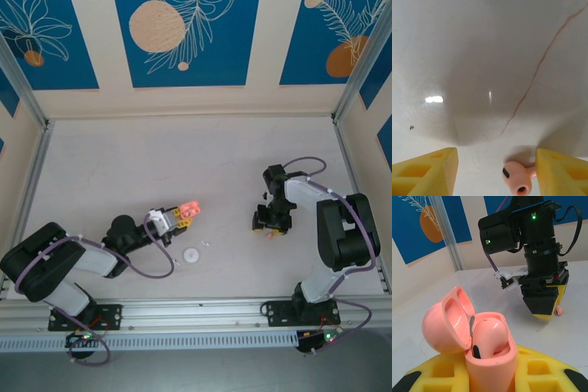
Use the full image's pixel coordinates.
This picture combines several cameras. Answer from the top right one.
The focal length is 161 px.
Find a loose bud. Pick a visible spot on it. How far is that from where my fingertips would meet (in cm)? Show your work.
Where the fingertips would meet: pixel (496, 155), depth ~ 9.4 cm
Loose bud: pixel (517, 180), depth ~ 8.6 cm
Ahead = object depth - fingertip depth = 8.6 - 9.4 = -0.8 cm
Right of the fingertips ~ 1.1 cm
Down from the fingertips ~ 1.1 cm
Straight-line distance = sqrt(ahead**2 + right**2 + down**2) = sqrt((-0.8)**2 + 1.1**2 + 1.1**2) = 1.7 cm
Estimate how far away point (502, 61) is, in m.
0.067
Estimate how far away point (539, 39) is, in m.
0.061
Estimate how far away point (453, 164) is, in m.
0.086
